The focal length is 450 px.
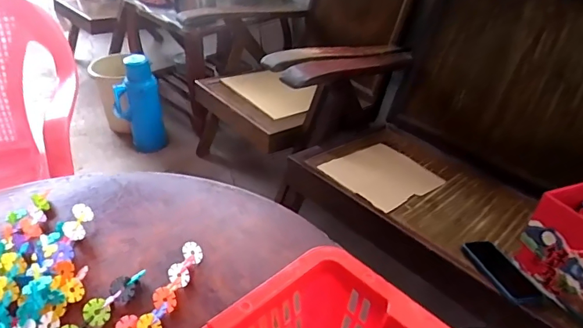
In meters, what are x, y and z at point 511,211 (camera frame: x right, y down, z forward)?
(0.486, 0.104, 1.005)

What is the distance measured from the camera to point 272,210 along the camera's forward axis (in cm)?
71.9

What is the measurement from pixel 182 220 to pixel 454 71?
892 mm

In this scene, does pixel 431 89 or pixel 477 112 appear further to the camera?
pixel 431 89

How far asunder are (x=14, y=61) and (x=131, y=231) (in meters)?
0.629

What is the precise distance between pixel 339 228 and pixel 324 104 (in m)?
0.339

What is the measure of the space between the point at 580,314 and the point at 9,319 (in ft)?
2.875

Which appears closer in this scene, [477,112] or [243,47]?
[477,112]

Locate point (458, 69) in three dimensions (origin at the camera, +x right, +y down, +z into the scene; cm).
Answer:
(45.1, -25.5, 122.5)

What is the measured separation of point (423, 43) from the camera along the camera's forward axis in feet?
4.332

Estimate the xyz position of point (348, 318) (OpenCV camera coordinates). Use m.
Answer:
(0.056, 0.153, 0.450)

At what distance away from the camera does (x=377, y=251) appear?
3.311 feet

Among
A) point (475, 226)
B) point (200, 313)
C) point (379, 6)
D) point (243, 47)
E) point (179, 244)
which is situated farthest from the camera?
point (243, 47)

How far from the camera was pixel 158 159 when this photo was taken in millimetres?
1660

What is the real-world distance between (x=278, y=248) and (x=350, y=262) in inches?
9.22

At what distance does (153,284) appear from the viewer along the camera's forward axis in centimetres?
59.7

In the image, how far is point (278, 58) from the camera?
112.6cm

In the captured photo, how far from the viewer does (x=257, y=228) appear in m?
0.683

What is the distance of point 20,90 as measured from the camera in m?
1.046

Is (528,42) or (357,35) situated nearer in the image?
(528,42)

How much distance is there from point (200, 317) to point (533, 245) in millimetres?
665

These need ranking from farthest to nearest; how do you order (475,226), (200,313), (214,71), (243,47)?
(214,71), (243,47), (475,226), (200,313)

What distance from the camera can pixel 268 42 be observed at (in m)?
1.869
